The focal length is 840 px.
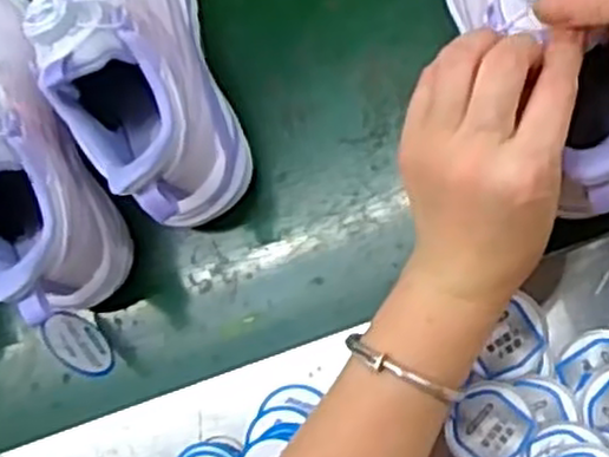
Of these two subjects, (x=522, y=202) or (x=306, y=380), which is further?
(x=306, y=380)

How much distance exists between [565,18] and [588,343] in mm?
162

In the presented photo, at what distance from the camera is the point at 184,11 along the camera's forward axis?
1.716 feet

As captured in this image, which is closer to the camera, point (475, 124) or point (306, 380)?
point (475, 124)

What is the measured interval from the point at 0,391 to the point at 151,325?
10.9 cm

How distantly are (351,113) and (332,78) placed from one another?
0.081 ft

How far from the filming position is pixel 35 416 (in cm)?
54.1

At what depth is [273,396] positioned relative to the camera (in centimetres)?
47.3

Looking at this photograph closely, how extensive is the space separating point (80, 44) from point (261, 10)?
0.13 metres

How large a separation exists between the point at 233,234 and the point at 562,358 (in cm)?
21.6

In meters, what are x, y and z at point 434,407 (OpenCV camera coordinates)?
(0.063, 0.086, 0.391)

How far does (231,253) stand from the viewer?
526mm

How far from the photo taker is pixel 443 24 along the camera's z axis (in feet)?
1.63

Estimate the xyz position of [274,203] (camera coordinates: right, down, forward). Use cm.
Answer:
(-1.7, -1.3, 52.3)

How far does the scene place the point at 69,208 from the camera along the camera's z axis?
1.598ft

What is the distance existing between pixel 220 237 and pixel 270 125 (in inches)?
2.96

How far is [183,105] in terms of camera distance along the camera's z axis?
473 millimetres

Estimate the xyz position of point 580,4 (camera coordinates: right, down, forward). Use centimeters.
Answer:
(11.6, -9.2, 35.9)

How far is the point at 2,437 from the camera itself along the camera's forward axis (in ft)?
1.76

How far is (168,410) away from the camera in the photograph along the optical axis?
49.7cm
